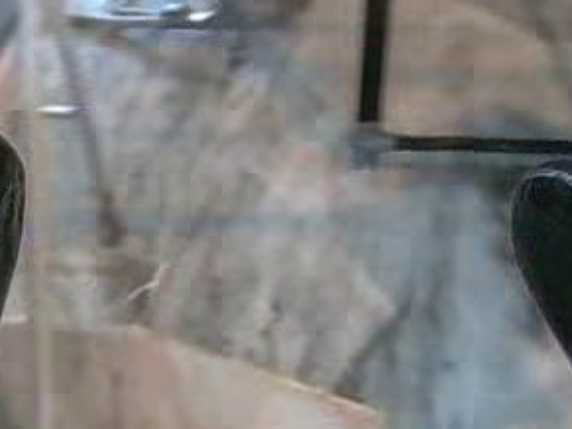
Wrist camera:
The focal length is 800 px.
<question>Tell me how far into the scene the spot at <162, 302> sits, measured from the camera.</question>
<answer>About 97.6 centimetres.</answer>
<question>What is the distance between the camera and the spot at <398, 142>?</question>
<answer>Around 110.3 centimetres.</answer>
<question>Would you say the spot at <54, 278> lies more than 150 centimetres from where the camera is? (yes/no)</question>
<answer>no</answer>
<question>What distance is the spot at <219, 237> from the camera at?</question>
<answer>About 104.7 centimetres from the camera.</answer>
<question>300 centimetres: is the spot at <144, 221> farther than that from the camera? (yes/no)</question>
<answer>no</answer>
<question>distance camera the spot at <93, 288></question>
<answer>It's roughly 98.2 centimetres from the lens.</answer>
